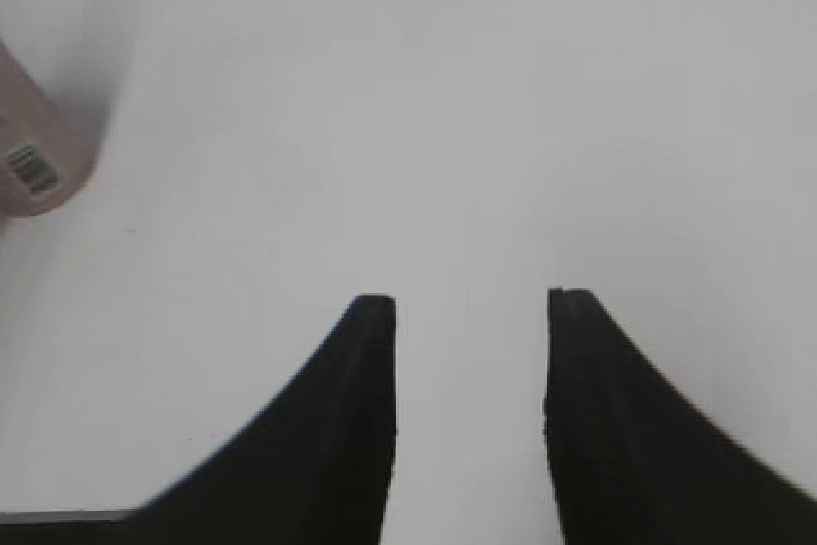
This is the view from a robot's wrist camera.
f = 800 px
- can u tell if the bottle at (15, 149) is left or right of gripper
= left
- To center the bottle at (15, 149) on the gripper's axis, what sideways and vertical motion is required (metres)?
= left by 0.241, then down by 0.090
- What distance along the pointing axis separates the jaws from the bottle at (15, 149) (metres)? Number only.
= 0.313
